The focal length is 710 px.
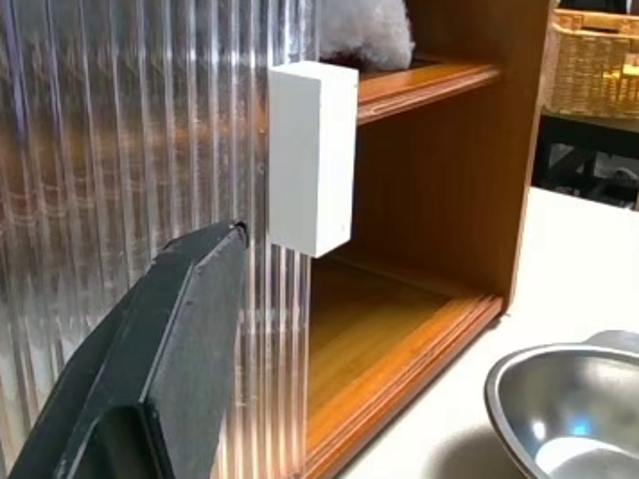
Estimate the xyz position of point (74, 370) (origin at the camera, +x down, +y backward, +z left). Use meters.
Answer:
(0.014, -0.079, 0.026)

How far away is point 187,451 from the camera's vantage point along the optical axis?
0.08 meters

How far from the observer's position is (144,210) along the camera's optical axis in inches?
7.27

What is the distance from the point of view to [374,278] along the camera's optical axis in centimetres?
50.9

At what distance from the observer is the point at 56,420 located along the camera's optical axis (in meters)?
0.07

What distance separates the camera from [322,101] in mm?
191

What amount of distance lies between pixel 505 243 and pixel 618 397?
0.14m

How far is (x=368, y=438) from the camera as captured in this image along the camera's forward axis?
34.4cm

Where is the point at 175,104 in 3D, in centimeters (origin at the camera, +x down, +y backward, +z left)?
(-3.5, -18.5, 3.6)

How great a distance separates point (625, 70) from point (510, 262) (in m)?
0.87

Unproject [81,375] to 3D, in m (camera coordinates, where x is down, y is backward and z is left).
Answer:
(0.014, -0.078, 0.025)

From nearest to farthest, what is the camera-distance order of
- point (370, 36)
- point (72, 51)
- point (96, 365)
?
point (96, 365) < point (72, 51) < point (370, 36)

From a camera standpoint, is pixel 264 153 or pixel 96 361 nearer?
pixel 96 361

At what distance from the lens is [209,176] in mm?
199

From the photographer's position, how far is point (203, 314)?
0.09 metres

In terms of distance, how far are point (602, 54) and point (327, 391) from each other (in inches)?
40.59

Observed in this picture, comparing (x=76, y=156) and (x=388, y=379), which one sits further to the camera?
(x=388, y=379)

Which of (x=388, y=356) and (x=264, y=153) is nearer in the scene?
(x=264, y=153)

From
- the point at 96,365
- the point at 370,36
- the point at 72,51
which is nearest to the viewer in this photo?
the point at 96,365

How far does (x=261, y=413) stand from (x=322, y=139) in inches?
4.33

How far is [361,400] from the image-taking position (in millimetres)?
361

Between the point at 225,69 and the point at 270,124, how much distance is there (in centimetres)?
2.2

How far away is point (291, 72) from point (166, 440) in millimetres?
137
